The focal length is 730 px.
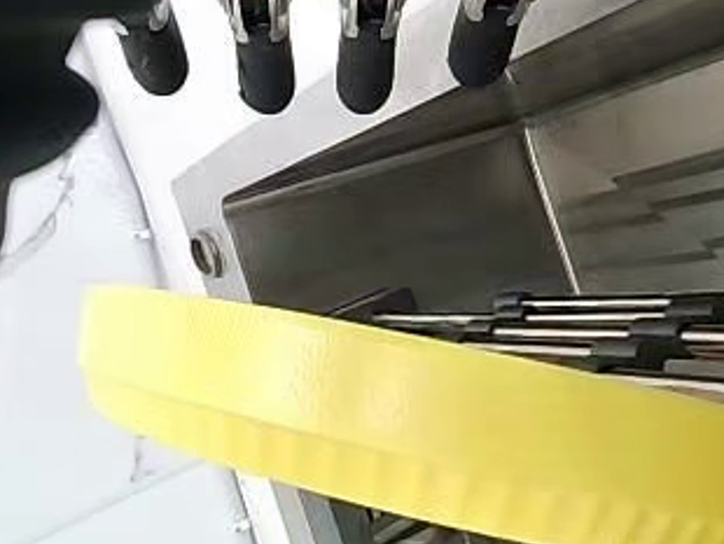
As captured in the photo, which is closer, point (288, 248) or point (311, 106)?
point (311, 106)

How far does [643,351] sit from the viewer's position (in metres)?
0.210

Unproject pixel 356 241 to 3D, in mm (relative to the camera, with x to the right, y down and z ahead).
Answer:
(-3, -15, 370)

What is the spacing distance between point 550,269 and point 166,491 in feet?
0.932

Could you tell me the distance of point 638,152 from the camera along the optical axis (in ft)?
1.260

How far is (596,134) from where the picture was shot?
39.6 centimetres

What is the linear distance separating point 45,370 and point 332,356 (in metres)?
0.350

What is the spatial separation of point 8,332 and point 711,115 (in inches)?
15.84

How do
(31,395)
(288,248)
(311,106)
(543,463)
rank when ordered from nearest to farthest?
(543,463), (311,106), (288,248), (31,395)

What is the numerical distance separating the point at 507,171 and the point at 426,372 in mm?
284

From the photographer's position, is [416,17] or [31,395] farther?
[31,395]

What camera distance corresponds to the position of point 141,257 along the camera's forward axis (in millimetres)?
479

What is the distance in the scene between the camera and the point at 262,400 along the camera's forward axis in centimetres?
15.7

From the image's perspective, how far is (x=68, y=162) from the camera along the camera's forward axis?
0.456 m

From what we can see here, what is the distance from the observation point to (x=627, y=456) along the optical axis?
156 millimetres

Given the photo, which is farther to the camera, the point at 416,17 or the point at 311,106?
the point at 311,106

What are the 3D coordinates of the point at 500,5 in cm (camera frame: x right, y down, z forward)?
(2.7, -5.1, 14.0)

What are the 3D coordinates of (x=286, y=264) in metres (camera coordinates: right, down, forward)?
(-0.037, -0.003, 0.355)

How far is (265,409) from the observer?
15.8 centimetres

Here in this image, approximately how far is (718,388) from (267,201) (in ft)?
0.689

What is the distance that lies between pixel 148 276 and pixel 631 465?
38.2 centimetres

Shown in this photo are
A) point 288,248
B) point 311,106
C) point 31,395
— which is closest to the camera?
point 311,106

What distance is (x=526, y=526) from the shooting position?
0.519ft
